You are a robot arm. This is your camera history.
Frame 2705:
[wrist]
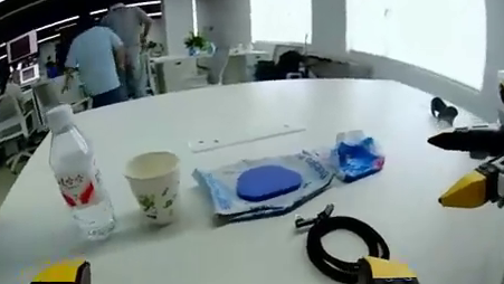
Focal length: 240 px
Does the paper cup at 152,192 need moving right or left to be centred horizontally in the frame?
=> Right
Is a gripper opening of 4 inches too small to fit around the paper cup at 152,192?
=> No
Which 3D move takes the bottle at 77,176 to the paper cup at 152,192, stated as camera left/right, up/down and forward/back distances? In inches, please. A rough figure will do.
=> Right: 3 inches / down: 1 inch / forward: 2 inches
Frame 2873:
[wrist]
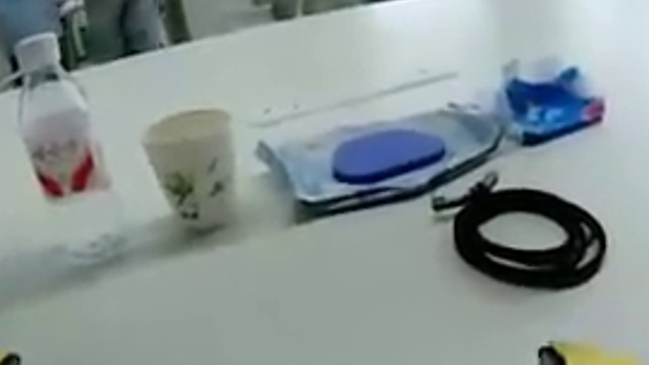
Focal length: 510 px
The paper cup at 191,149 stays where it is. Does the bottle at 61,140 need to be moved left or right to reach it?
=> Right
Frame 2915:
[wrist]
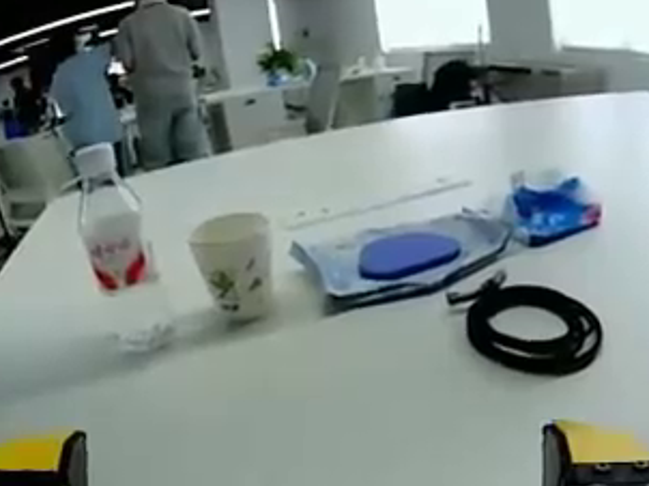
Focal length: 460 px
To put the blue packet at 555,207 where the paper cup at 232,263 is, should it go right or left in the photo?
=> Left
